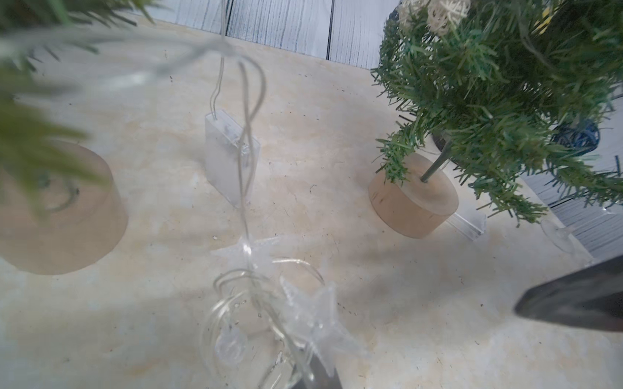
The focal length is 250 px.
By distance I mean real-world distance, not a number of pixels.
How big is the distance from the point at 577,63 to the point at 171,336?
0.312 metres

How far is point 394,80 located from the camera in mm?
259

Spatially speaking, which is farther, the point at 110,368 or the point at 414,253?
the point at 414,253

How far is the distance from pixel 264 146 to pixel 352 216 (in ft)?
0.466

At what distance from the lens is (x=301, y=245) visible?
0.838ft

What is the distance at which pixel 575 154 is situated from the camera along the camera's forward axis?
0.653ft

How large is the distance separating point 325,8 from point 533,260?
0.584 meters

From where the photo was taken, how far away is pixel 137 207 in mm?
217

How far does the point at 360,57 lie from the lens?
645mm

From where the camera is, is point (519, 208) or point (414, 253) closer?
point (519, 208)

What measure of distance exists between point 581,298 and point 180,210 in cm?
26.1

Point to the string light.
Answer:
[248,251]

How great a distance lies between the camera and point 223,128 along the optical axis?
0.663 ft

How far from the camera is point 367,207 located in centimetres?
32.7

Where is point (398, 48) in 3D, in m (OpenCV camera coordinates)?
(0.085, -0.133, 0.257)

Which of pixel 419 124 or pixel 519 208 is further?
pixel 419 124

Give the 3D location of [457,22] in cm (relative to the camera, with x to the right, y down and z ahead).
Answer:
(11.0, -12.2, 20.1)

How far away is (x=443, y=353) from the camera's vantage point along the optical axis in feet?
0.787
